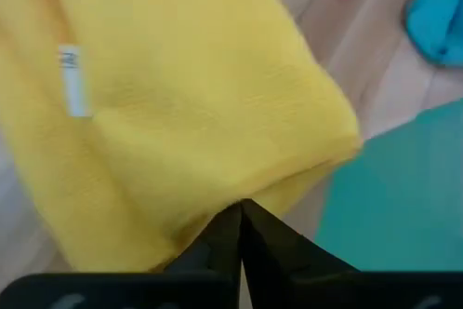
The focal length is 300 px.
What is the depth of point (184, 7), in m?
0.106
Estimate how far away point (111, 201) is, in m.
0.100
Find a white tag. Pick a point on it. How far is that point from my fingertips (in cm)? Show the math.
Where the fingertips would meet: at (238, 213), depth ≈ 11.0 cm
White tag: at (73, 80), depth ≈ 9.2 cm
Ahead = object depth − fingertip depth = 9.2 − 11.0 = -1.8 cm
Right of the fingertips ≈ -5.2 cm
Down from the fingertips ≈ -4.4 cm
Straight-line distance = √(ahead² + right² + down²) = √((-1.8)² + (-5.2)² + (-4.4)²) = 7.0 cm
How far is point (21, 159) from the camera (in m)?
0.098
